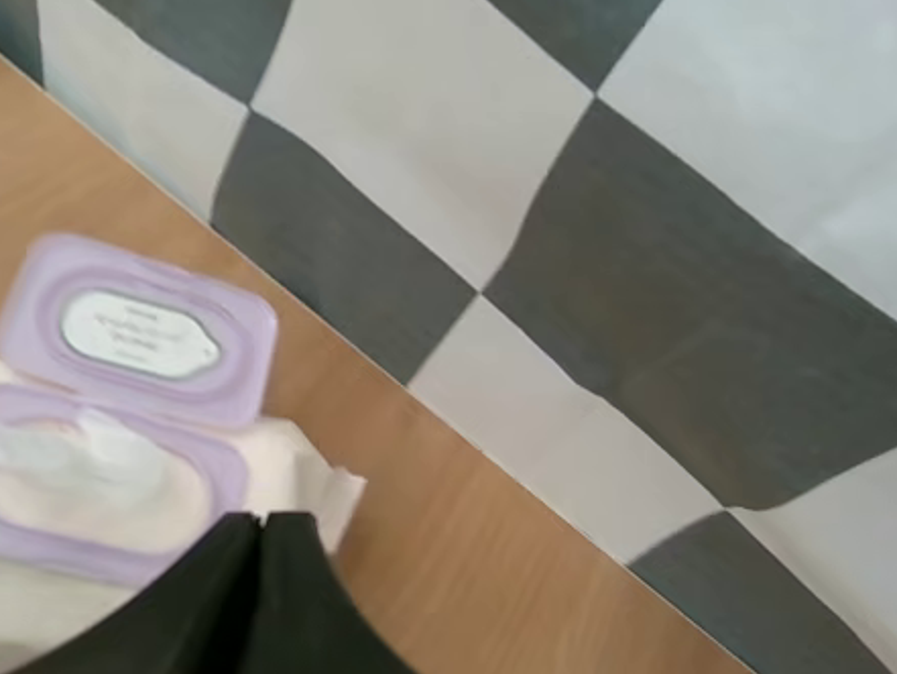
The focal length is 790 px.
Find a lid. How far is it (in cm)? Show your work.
Pixel: (114, 324)
Edges: (11, 291), (267, 375)
Apparent span = √((267 - 11)² + (375 - 291)²) = 269 px
Physical span ≈ 11.2 cm
Depth = focal length × physical span / apparent span = 790 × 11.2 / 269 = 32.9 cm
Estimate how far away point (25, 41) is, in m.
0.497
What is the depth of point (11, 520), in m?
0.282
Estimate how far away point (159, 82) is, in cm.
44.1
